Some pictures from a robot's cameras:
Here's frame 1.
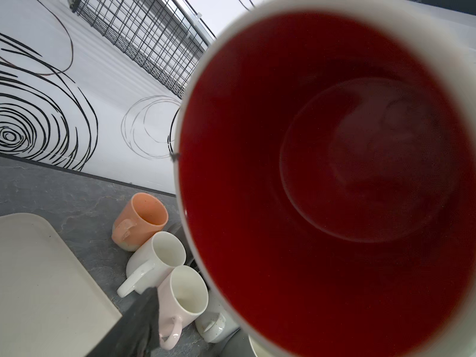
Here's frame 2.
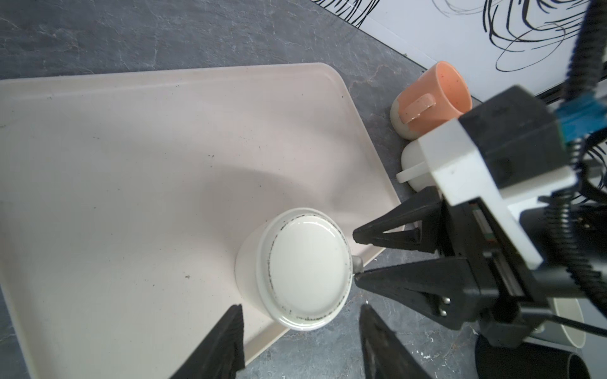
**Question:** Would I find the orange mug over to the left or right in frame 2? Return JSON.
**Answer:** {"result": "right"}

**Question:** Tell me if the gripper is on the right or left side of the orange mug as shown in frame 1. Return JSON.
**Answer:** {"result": "right"}

